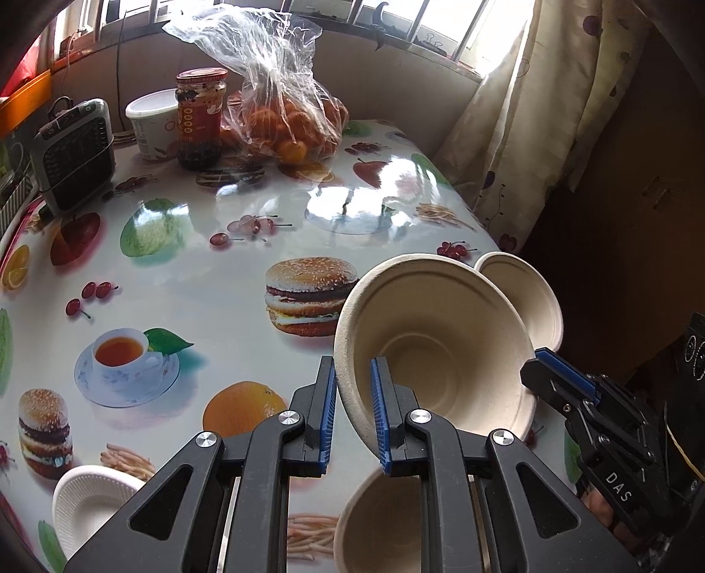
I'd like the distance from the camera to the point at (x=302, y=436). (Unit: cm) Depth: 7.6cm.
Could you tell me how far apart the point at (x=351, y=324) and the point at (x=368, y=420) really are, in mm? The distance is about 44mm.
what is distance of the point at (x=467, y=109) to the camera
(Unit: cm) It's about 52.1cm away.
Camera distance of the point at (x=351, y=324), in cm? Depth: 12.6cm.
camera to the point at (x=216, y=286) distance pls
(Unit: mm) About 216mm.
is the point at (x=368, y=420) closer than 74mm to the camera Nope
